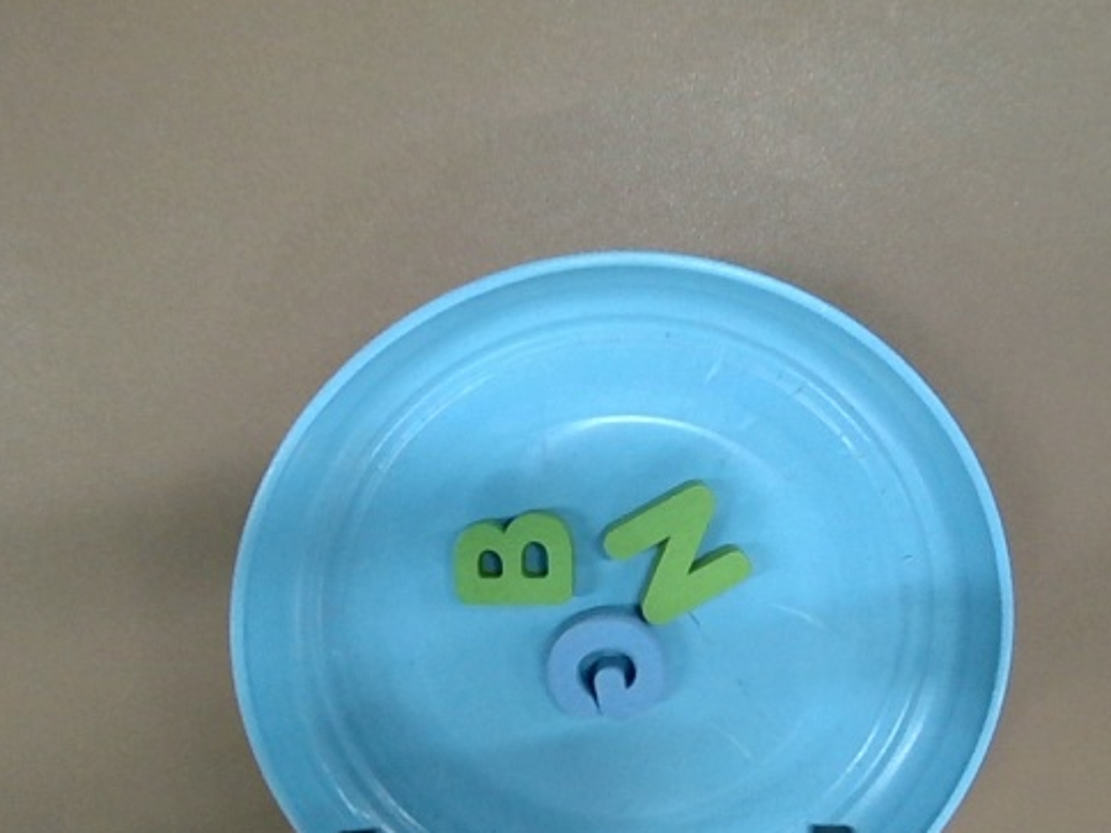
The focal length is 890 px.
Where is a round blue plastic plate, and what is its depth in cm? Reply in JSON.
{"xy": [327, 668], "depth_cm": 23.4}
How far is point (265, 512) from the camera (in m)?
0.214
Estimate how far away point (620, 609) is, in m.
0.242
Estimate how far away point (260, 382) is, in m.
0.227
